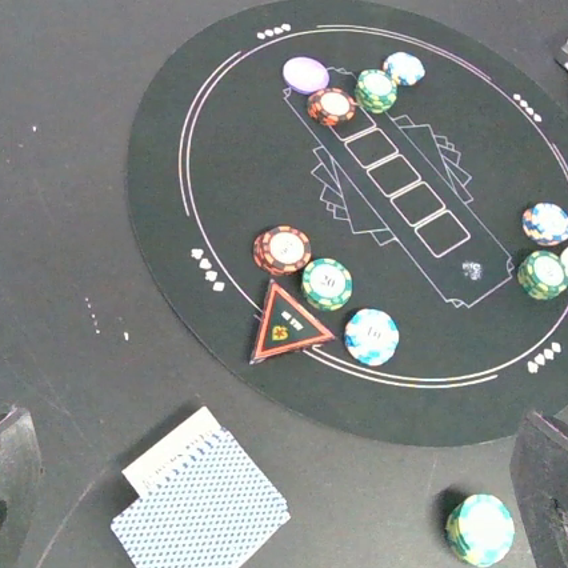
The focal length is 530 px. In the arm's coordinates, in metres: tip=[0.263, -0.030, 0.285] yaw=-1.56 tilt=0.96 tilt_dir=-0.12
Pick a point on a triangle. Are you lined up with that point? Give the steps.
Triangle: at (290, 328)
Going straight down, the gripper lands at: (202, 516)
Offset right in the image ~ 0.058 m
Offset up in the image ~ 0.130 m
Image right, in the arm's axes = (cos(yaw), sin(yaw)) = (cos(-1.56), sin(-1.56)) = (0.011, -1.000)
Image up, in the arm's axes = (-sin(yaw), cos(yaw)) = (1.000, 0.011)
Move = offset right * image right + offset up * image up = 0.058 * (0.011, -1.000) + 0.130 * (1.000, 0.011) = (0.131, -0.057) m
New position = tip + move = (0.263, -0.030) + (0.131, -0.057) = (0.394, -0.087) m
Distance to move = sqrt(0.131**2 + (-0.057)**2) = 0.143 m
Lined up (within 0.02 m)? 0.143 >= 0.02, so no
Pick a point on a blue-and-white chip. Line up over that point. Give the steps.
Blue-and-white chip: at (372, 338)
Going straight down, the gripper lands at: (202, 516)
Offset right in the image ~ 0.122 m
Offset up in the image ~ 0.128 m
Image right, in the arm's axes = (cos(yaw), sin(yaw)) = (cos(-1.56), sin(-1.56)) = (0.011, -1.000)
Image up, in the arm's axes = (-sin(yaw), cos(yaw)) = (1.000, 0.011)
Move = offset right * image right + offset up * image up = 0.122 * (0.011, -1.000) + 0.128 * (1.000, 0.011) = (0.129, -0.121) m
New position = tip + move = (0.263, -0.030) + (0.129, -0.121) = (0.392, -0.151) m
Distance to move = sqrt(0.129**2 + (-0.121)**2) = 0.177 m
Lined up to begin with (within 0.02 m)? 0.177 >= 0.02, so no
